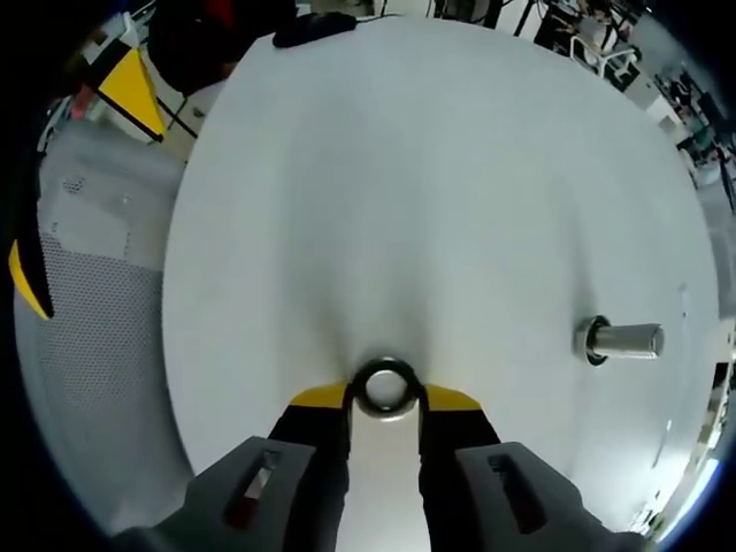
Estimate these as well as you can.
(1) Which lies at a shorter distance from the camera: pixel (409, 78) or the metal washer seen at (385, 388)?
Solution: the metal washer seen at (385, 388)
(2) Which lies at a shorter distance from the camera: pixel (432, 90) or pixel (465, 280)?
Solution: pixel (465, 280)
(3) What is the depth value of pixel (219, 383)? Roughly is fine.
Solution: 12 cm
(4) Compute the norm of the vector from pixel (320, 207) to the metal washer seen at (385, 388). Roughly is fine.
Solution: 10 cm
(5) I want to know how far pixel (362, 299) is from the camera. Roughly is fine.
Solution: 12 cm
